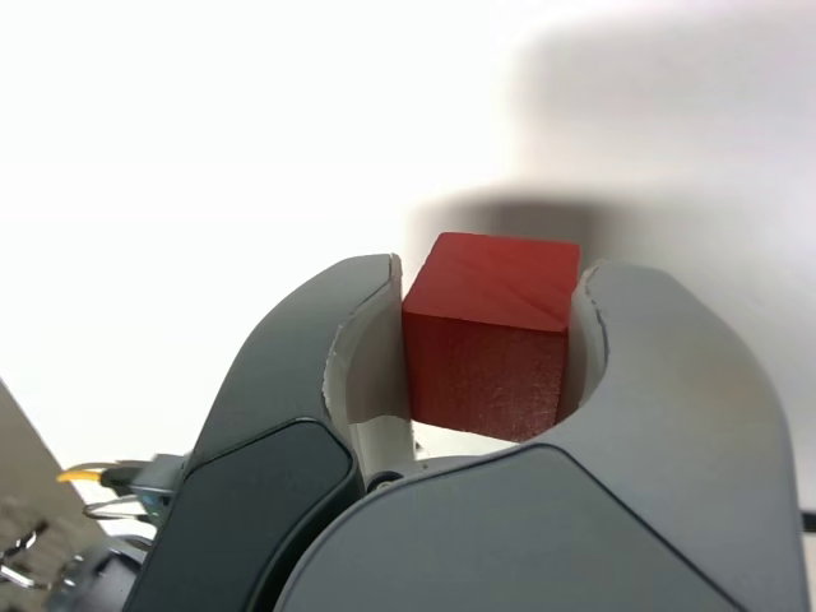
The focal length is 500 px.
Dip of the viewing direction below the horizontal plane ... 57°
